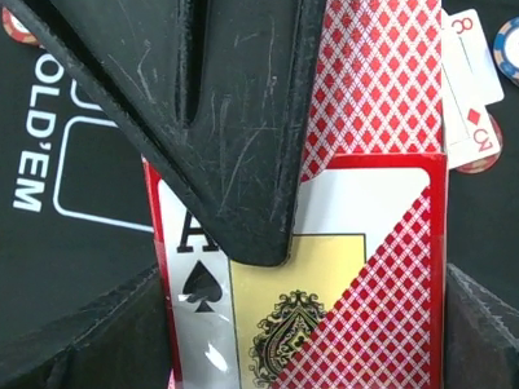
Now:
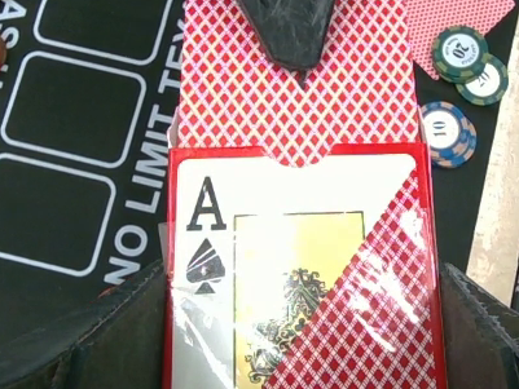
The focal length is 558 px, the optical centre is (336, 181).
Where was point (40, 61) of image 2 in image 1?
hidden
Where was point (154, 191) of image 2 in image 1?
hidden
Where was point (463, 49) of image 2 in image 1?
out of view
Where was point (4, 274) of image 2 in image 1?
[92, 235]
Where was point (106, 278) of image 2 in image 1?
hidden
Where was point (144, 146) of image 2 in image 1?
hidden
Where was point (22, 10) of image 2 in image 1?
out of view
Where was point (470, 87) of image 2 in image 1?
out of view
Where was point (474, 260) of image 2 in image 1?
out of view
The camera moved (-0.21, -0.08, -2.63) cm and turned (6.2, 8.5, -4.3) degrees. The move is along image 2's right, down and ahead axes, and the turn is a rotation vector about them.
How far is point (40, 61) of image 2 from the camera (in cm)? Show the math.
Match in image 1: hidden, so can't triangulate
Estimated depth ≈ 40.6 cm
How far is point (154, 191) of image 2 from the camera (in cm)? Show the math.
Match in image 1: hidden, so can't triangulate
Estimated depth ≈ 39.5 cm
